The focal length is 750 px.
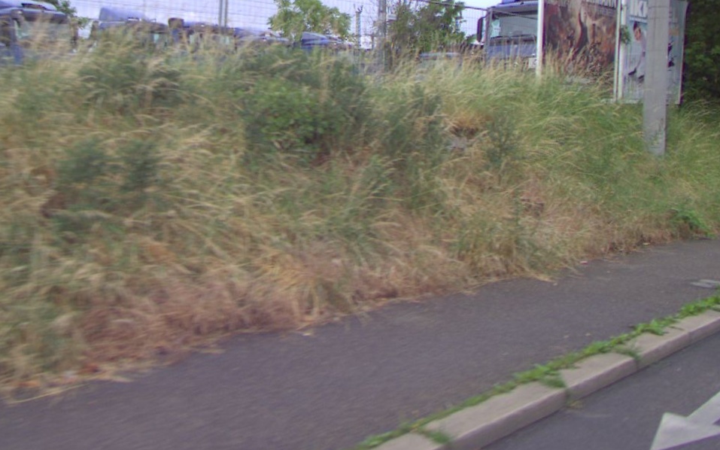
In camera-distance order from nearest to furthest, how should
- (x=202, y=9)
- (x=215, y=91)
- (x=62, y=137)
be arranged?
(x=62, y=137) < (x=215, y=91) < (x=202, y=9)

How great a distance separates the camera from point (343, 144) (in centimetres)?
873

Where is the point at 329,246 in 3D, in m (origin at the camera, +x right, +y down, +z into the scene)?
(-0.27, 0.17, 6.50)

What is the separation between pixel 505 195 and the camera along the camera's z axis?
961cm

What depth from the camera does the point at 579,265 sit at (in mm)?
8797

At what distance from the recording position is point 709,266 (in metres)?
9.33

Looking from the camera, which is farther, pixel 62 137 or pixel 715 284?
pixel 715 284

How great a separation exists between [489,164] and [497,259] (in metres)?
2.24

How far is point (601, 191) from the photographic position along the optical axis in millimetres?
10681

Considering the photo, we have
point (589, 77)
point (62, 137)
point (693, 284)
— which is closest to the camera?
point (62, 137)

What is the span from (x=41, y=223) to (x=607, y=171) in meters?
7.93

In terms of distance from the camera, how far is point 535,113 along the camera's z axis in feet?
42.8

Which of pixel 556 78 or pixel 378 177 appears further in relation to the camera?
pixel 556 78

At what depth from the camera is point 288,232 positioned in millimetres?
6743

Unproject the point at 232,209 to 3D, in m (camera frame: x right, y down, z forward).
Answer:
(-1.11, -0.12, 6.49)

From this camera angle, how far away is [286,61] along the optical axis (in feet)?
30.7

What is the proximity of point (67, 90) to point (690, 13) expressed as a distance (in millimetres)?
18816

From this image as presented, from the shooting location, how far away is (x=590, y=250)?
9.61m

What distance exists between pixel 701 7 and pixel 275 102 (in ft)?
58.4

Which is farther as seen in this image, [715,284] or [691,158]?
[691,158]

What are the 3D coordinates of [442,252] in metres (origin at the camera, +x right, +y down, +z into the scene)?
(0.76, 0.24, 7.59)

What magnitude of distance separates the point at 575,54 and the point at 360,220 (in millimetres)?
11237

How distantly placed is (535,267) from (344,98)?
2826mm
